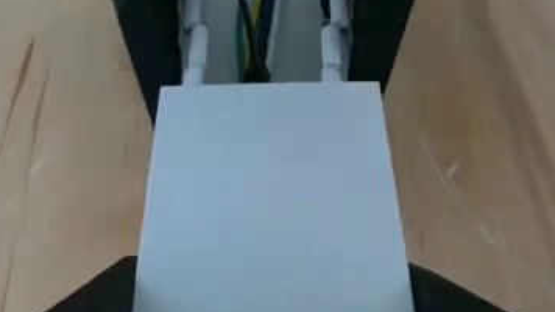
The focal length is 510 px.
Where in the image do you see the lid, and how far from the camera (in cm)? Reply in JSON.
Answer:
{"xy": [264, 278], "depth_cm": 8.9}

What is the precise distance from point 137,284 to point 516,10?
18.5 cm

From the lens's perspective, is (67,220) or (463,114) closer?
(67,220)

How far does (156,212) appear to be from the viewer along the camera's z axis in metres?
0.096

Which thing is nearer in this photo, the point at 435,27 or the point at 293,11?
the point at 293,11

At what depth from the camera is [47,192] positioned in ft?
0.521

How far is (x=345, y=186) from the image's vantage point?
10.1 cm

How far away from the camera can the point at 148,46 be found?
0.404 ft

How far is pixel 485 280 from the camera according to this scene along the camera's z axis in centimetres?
14.5

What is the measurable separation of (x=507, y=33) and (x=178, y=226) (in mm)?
160

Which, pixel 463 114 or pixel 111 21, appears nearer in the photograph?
pixel 463 114

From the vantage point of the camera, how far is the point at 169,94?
0.114 metres

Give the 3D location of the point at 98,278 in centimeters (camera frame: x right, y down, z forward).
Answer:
(-3.2, 2.2, 8.6)

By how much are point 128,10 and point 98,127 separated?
6.5cm

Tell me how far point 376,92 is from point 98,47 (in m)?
0.129

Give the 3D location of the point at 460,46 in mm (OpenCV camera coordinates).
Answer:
(66, -40, 199)

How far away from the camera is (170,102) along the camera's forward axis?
0.112 metres

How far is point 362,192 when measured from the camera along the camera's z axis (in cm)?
10.0
